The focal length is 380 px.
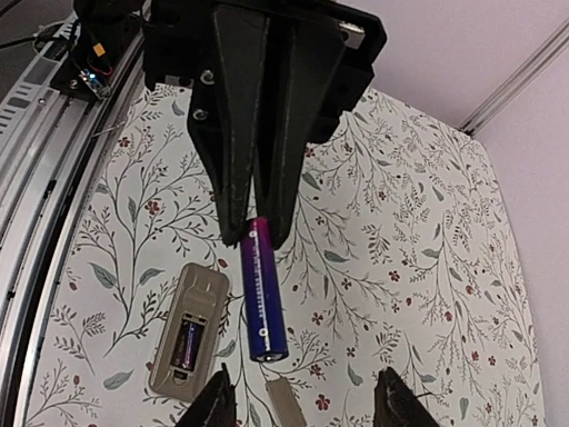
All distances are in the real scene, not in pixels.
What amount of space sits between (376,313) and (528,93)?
612mm

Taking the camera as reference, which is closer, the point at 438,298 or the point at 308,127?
the point at 308,127

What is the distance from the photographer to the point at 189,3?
119 mm

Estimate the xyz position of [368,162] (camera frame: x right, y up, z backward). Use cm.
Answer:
(13.0, 7.8, -57.5)

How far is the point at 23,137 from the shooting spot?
1.173ft

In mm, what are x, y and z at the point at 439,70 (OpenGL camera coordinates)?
(331, 302, -722)

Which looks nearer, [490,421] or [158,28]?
[158,28]

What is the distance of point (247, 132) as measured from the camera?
0.374ft

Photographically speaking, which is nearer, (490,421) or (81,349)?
(81,349)

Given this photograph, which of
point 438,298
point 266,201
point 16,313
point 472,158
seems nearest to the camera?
point 266,201

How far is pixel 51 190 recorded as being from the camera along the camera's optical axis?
353 mm

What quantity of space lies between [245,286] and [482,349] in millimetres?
513

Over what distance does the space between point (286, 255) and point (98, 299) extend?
0.21 metres

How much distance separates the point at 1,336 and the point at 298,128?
12.87 inches

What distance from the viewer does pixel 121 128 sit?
1.389ft

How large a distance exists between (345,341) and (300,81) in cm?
34.6

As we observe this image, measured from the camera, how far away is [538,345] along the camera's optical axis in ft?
1.78

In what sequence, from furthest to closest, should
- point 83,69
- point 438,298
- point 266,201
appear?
point 438,298, point 83,69, point 266,201

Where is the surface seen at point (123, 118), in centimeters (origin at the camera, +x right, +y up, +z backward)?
(-20.0, 11.5, -43.1)

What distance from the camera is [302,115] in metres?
0.12

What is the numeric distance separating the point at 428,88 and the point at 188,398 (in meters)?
0.76

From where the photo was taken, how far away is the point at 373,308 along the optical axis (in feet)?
1.46

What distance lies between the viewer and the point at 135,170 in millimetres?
405
